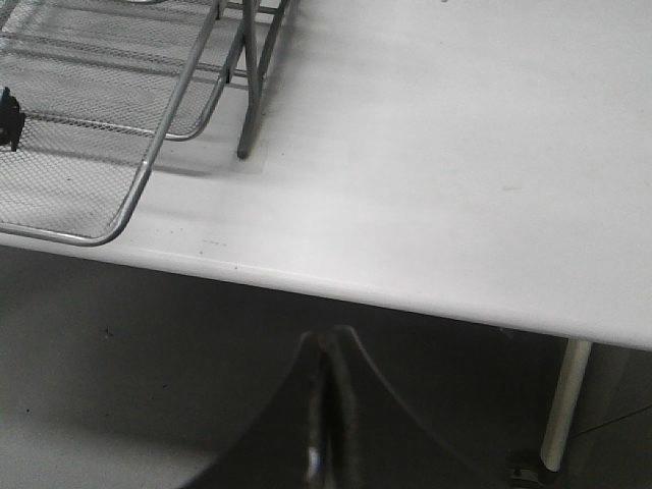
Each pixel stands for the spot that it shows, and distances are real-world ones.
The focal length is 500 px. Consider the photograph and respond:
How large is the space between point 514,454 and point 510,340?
25.4 centimetres

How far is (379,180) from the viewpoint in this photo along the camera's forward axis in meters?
0.45

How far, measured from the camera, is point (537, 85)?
521mm

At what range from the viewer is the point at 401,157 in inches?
18.36

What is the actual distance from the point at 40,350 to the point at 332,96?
1057 millimetres

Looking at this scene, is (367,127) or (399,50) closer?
(367,127)

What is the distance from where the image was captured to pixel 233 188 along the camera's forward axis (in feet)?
1.45

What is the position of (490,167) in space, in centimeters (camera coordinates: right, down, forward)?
(15.4, -6.0, 46.3)

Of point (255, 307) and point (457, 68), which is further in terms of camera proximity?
point (255, 307)

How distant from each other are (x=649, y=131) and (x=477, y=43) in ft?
0.64

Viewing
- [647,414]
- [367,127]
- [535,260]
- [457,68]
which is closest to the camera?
[535,260]

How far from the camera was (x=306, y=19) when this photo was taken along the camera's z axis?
1.843ft

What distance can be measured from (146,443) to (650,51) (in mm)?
1127

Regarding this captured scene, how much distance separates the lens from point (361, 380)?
0.288 feet

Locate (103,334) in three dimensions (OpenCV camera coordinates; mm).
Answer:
(-528, 245, 1216)

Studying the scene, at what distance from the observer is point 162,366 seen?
117.9cm

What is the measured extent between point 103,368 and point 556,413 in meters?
0.96

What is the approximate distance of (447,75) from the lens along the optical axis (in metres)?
0.53

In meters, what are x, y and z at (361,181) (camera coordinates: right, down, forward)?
(0.034, -0.046, 0.450)

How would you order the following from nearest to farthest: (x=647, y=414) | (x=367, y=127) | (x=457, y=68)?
(x=367, y=127) → (x=457, y=68) → (x=647, y=414)

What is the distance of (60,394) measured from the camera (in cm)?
115.0

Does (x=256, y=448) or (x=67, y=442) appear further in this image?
(x=67, y=442)

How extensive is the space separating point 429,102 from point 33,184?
0.37m
